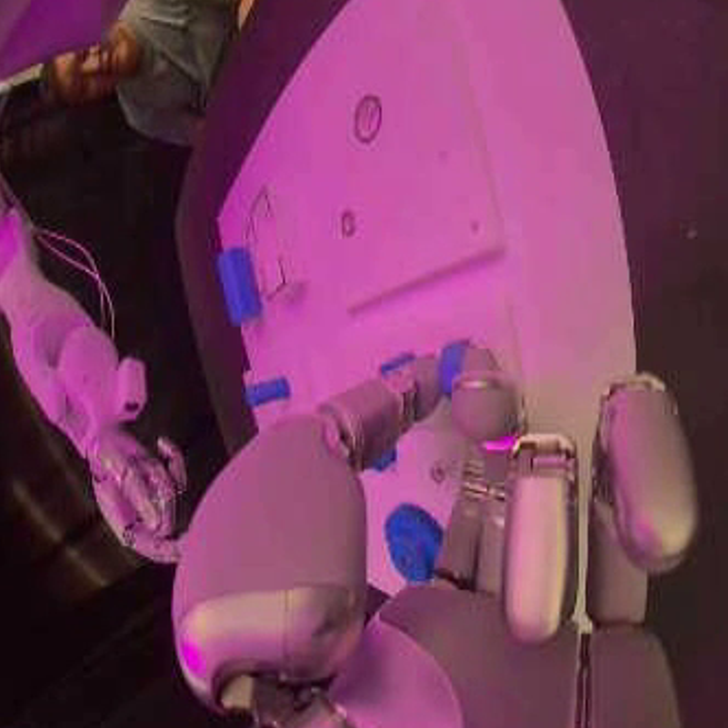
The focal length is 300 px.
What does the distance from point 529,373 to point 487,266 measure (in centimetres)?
4.3

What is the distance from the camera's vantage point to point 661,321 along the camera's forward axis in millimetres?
78

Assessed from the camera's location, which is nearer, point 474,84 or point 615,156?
point 615,156

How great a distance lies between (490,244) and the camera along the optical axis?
12.0cm

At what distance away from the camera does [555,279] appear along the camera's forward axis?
10.5cm

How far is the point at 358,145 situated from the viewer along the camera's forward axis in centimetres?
16.0

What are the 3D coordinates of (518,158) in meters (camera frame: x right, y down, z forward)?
(0.061, -0.072, 0.106)

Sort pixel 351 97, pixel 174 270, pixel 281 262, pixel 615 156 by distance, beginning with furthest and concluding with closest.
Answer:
pixel 174 270 > pixel 281 262 > pixel 351 97 > pixel 615 156

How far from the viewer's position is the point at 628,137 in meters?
0.074

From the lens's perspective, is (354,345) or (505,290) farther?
(354,345)

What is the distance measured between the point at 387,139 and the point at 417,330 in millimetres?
85

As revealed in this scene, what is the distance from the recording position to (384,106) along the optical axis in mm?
144

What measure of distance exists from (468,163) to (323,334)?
132mm

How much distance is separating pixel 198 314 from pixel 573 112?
51.1 centimetres

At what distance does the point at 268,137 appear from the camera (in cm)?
22.9

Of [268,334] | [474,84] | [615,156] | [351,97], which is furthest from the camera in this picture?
[268,334]

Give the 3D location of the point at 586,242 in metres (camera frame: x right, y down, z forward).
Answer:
(0.084, -0.042, 0.093)

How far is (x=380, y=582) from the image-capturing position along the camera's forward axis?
231mm

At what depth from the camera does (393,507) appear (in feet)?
0.650

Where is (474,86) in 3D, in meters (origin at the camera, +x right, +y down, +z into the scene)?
(0.044, -0.103, 0.111)

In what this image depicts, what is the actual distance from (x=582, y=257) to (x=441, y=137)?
0.253ft

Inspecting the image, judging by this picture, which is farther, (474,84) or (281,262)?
(281,262)

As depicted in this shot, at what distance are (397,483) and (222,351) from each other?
315 millimetres
